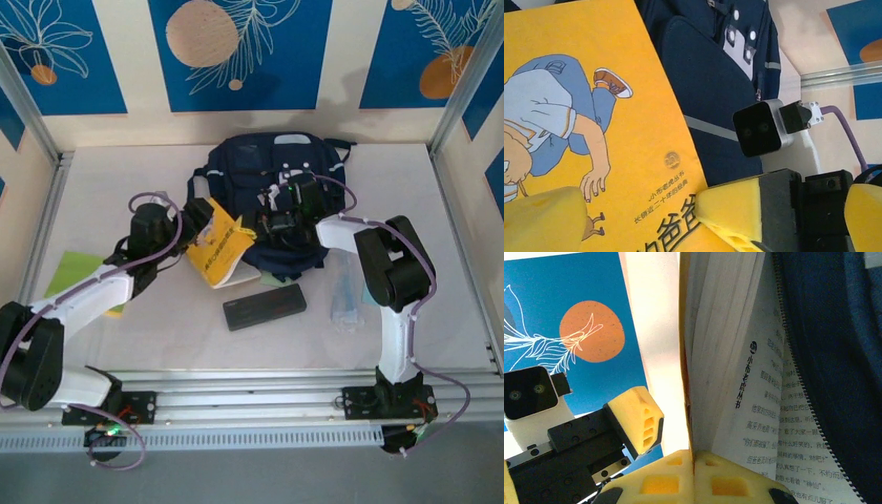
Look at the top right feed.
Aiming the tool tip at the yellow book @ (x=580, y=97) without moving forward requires 3 in left and 0 in up.
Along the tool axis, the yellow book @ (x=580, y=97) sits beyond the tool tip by 3 in.
